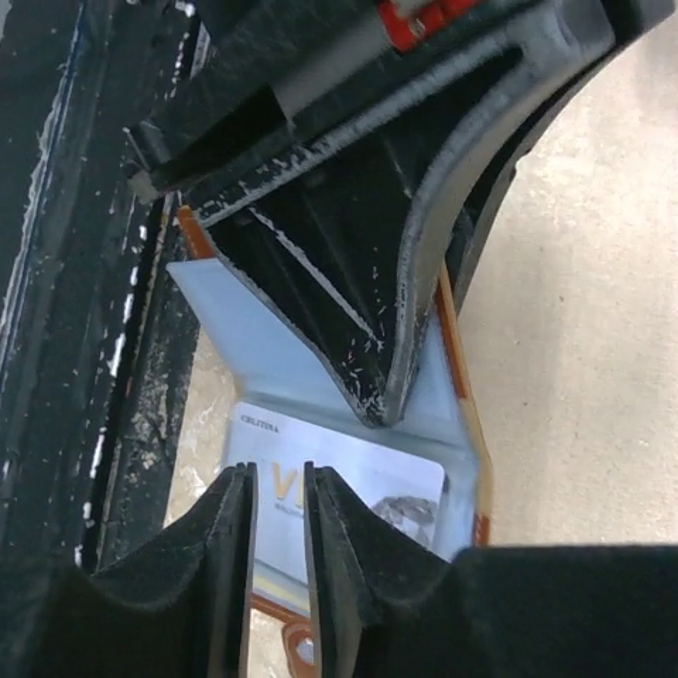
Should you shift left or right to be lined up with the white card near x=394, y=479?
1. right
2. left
1
